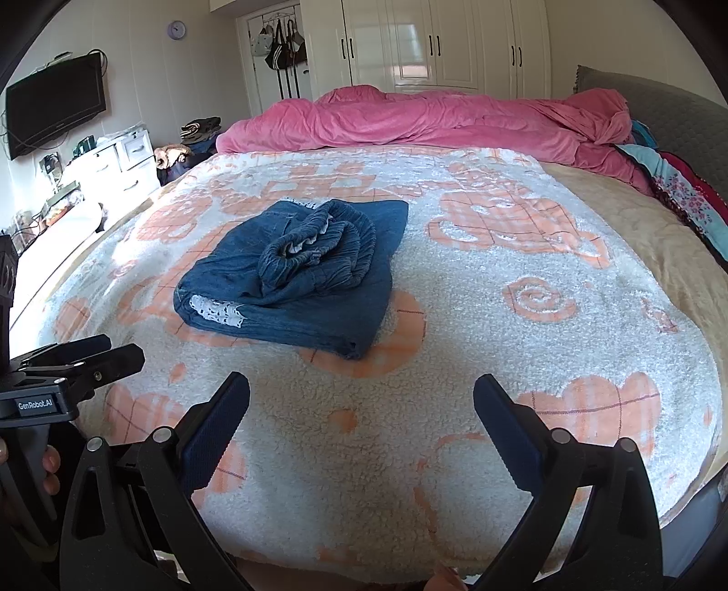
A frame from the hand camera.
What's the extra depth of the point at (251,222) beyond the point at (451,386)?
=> By about 12.7 cm.
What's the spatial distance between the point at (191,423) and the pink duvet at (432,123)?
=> approx 86.8 cm
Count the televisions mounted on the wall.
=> There is one television on the wall.
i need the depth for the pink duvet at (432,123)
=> 68.5 cm from the camera.
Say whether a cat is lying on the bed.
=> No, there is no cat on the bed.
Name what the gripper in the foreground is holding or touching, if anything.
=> Nothing
